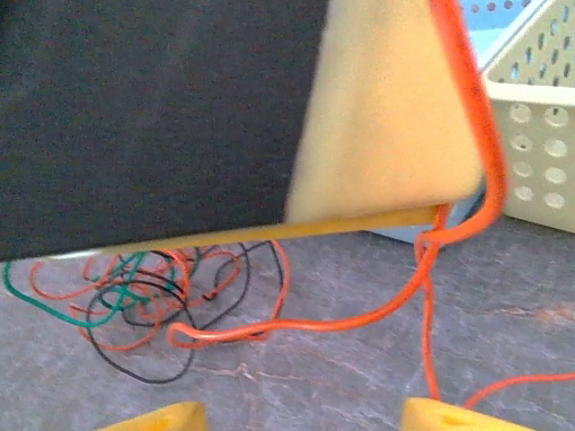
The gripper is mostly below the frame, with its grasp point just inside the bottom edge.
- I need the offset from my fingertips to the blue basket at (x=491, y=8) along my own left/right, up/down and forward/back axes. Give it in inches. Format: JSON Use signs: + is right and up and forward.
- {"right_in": 6.6, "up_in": 3.9, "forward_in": 14.8}
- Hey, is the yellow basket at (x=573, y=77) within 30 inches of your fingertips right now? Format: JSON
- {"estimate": true}
